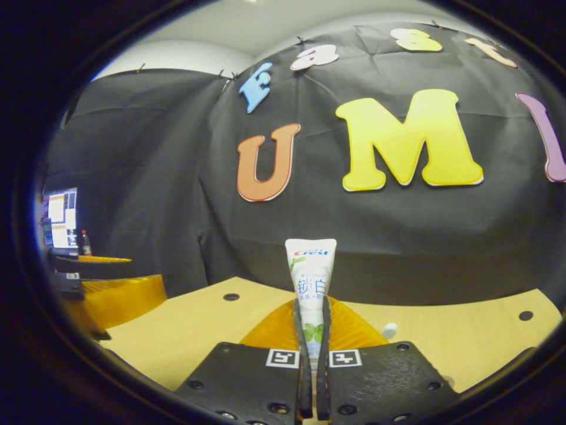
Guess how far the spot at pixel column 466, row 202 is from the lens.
9.8 in
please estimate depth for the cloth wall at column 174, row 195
36.2 in
